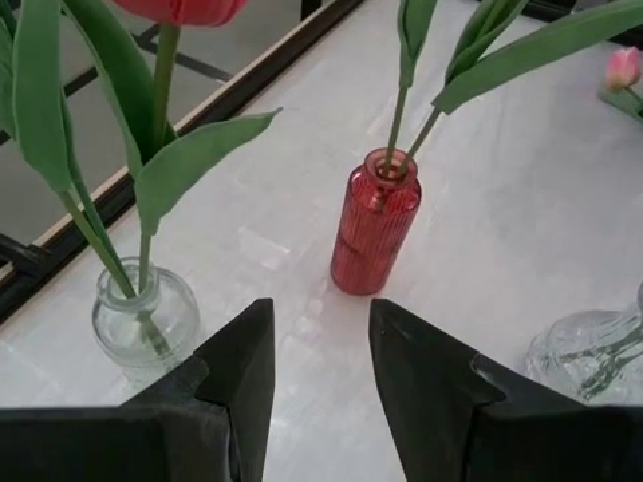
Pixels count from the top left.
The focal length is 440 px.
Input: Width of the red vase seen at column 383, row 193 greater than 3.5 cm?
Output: Yes
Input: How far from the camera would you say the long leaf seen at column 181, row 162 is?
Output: Looks like 12.6 cm.
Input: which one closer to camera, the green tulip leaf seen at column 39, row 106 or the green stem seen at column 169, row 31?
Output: Closer: the green stem
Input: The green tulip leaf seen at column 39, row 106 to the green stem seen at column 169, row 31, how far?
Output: About 8.2 cm apart.
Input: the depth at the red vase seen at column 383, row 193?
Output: 28.7 cm or so.
